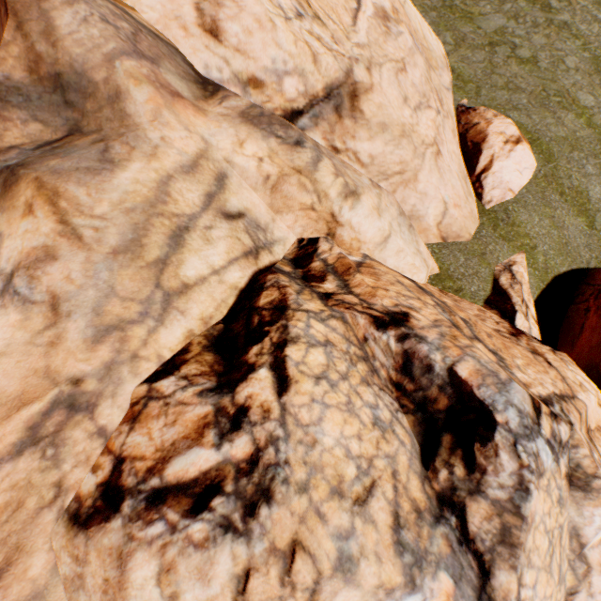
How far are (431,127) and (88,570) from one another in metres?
10.6

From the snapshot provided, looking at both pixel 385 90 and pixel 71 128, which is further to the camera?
pixel 385 90

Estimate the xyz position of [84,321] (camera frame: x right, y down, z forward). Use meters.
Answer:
(-2.42, 0.24, 3.37)

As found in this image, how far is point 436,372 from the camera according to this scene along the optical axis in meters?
3.79

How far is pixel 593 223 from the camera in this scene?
9336 mm

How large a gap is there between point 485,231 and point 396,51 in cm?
560

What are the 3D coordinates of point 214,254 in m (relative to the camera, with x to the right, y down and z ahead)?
(-1.33, -0.71, 4.66)

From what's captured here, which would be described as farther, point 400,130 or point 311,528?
point 400,130

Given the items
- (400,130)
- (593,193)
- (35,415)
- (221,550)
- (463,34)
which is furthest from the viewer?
(463,34)

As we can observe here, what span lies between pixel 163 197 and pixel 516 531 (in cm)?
571

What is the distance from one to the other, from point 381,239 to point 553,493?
4544 millimetres

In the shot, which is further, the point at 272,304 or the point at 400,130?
the point at 400,130

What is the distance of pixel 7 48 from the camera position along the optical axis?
416 cm

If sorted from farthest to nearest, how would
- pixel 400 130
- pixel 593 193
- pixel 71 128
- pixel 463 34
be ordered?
pixel 463 34, pixel 593 193, pixel 400 130, pixel 71 128

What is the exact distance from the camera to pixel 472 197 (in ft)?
29.3

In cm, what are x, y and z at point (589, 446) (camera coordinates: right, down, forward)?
(407, 206, 424)

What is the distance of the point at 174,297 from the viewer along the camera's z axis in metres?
4.00

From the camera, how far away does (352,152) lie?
7.70 m

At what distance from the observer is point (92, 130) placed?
179 inches

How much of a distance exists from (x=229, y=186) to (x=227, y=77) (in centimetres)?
319

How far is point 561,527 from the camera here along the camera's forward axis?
11.5 ft

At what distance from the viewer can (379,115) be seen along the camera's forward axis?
24.8 feet

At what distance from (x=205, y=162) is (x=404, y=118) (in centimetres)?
573
